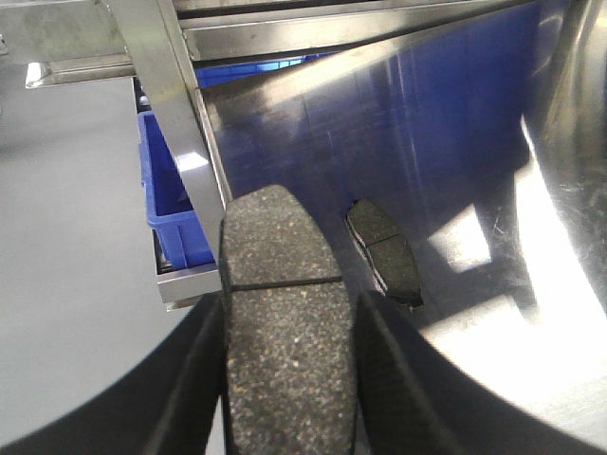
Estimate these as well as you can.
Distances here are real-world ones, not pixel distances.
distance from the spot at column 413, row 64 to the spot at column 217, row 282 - 59 centimeters.
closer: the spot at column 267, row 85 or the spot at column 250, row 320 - The spot at column 250, row 320.
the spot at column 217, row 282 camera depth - 94 centimeters.
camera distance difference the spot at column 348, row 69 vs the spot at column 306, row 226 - 43 centimeters.
